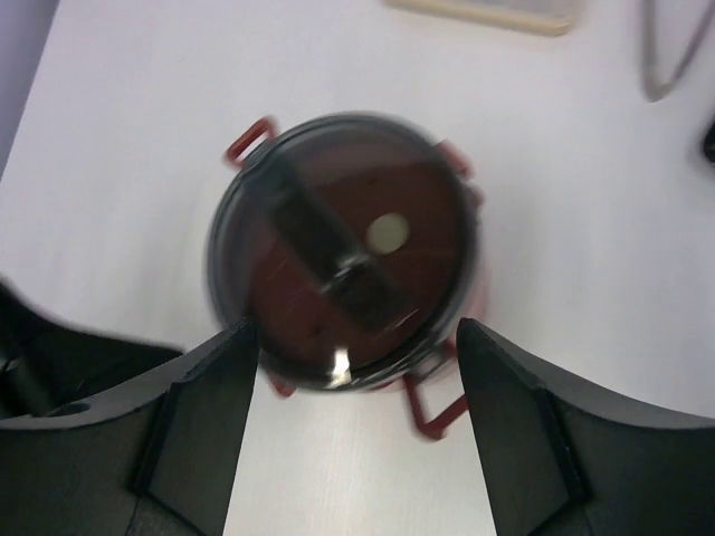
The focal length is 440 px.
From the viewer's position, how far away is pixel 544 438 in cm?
8.1

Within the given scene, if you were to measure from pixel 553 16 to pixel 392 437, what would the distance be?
15.63 inches

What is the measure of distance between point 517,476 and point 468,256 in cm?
10.9

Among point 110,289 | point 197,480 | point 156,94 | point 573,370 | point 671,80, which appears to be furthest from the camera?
point 156,94

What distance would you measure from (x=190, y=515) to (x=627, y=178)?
38.2 cm

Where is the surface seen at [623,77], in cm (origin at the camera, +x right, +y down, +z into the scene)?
(22.5, -16.8, 37.1)

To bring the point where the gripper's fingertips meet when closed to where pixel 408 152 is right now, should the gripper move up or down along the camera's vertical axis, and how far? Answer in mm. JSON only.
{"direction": "up", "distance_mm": 79}

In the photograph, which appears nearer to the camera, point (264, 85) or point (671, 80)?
point (671, 80)

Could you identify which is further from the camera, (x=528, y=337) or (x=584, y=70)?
(x=584, y=70)

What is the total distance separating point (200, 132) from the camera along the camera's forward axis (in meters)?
0.503

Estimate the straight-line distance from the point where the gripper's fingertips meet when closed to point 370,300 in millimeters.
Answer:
32

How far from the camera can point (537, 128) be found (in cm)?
38.3

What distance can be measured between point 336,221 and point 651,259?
277 millimetres

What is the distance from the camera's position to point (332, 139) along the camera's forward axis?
23.2 centimetres

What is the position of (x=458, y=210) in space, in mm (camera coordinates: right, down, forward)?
(43, -28, 197)

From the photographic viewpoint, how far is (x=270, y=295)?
0.709 feet

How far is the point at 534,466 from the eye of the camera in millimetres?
85

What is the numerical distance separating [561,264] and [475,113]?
161 millimetres

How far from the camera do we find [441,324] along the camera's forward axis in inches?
7.27

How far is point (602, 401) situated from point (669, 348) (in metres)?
0.295

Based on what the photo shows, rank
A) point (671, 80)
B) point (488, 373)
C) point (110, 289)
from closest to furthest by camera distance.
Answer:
1. point (488, 373)
2. point (671, 80)
3. point (110, 289)

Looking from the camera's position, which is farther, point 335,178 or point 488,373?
point 335,178

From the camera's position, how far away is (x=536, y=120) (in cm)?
38.5

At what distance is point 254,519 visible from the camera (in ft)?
1.225

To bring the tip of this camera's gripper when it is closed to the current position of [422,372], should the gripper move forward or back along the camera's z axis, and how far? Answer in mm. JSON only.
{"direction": "forward", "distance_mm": 40}

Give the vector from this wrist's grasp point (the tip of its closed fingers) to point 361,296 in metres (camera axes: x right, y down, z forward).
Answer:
(0.002, -0.010, 0.029)

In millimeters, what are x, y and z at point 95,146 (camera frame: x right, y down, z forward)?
(-341, -161, 553)
